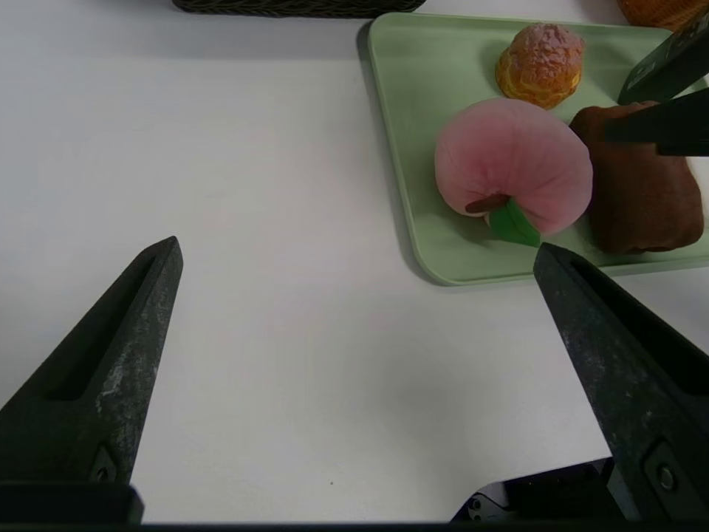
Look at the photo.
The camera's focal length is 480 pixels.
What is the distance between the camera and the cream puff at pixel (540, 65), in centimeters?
42.9 centimeters.
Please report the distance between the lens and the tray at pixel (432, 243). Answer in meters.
Estimated at 0.389 meters.
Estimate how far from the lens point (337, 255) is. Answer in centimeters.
Roughly 36.6 centimeters.
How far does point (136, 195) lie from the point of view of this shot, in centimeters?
Roughly 33.7 centimeters from the viewpoint.
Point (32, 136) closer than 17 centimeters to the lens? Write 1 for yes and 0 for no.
0
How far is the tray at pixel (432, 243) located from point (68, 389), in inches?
My estimate is 13.2 inches.
